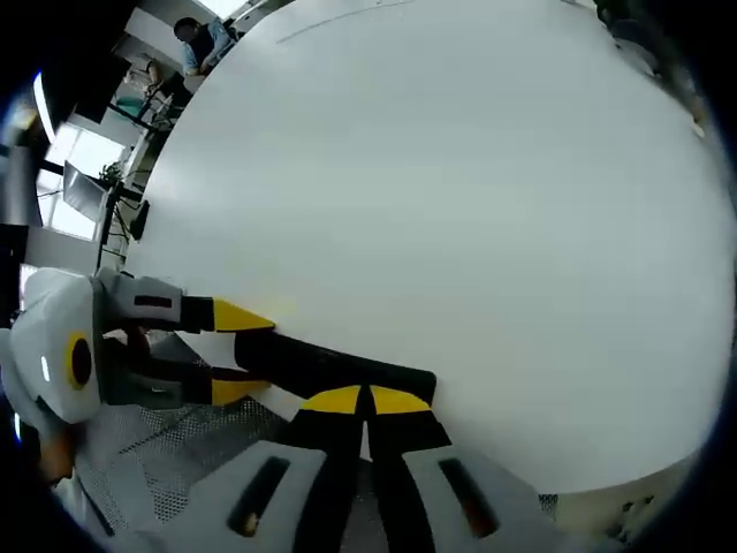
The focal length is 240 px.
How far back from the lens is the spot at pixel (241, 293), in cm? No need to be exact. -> Approximately 19 cm.
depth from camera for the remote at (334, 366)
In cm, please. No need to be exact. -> Around 13 cm.
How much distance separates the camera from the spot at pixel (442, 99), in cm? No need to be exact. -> It's roughly 15 cm from the lens.
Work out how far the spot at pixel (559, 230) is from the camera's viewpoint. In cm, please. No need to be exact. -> The camera is 11 cm from the spot at pixel (559, 230).
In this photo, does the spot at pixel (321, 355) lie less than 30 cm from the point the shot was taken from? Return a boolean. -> True
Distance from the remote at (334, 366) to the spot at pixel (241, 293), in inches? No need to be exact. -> Estimated: 5 in.
